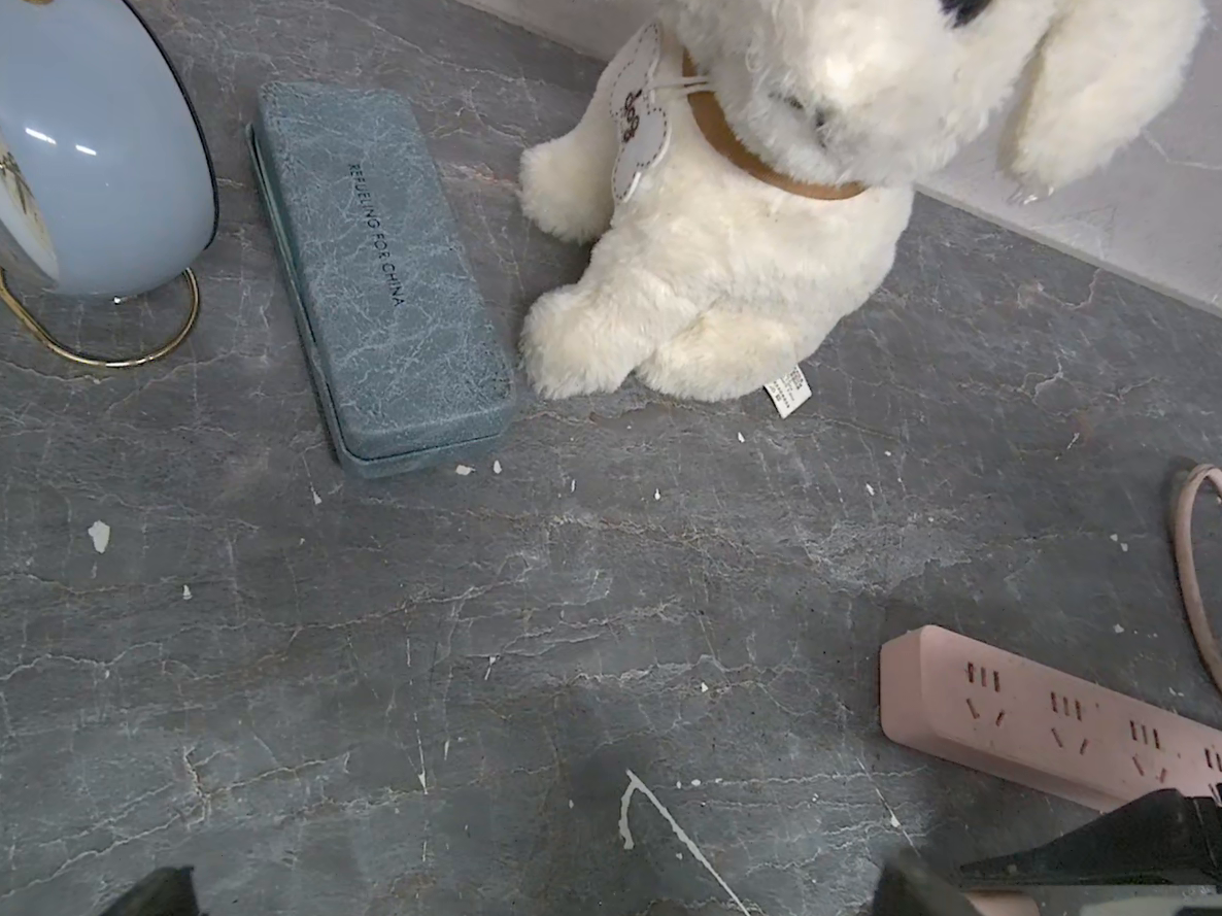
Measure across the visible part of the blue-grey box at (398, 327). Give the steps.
Actual span ≈ 16.1 cm
Edges: (332, 85), (435, 462)
Span in pixels = √((435 − 332)² + (462 − 85)²) = 391 px
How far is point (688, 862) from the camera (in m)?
0.25
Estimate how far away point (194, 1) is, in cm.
33.1
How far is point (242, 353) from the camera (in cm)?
27.2
